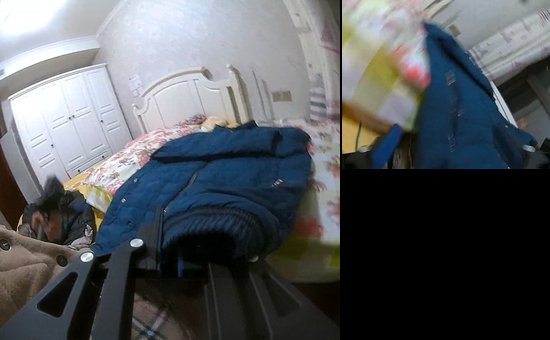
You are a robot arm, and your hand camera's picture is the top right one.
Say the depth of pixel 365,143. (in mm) 173 mm
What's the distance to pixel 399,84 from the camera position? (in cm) 17.8 cm
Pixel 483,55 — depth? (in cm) 132.0 cm
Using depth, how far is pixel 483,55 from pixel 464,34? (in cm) 40.5 cm
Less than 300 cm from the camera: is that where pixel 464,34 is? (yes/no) yes
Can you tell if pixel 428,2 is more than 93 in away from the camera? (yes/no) no
